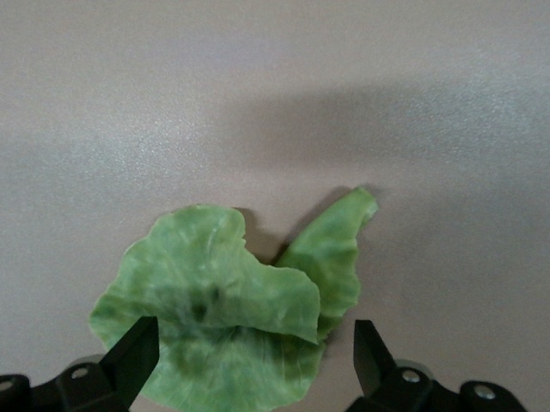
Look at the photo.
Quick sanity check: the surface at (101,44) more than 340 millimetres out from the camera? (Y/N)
N
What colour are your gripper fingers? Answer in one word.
Black
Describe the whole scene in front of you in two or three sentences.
A crinkled, leafy item that looks like lettuce or cabbage lies on a plain, smooth surface. My two gripper fingers reach in from the lower corners, one on either side of it. Soft shadows and patches of reflected light fall across the otherwise empty surface.
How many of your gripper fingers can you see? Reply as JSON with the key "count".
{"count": 2}
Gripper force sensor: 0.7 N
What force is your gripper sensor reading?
0.7 N
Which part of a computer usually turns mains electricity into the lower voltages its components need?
The power supply unit
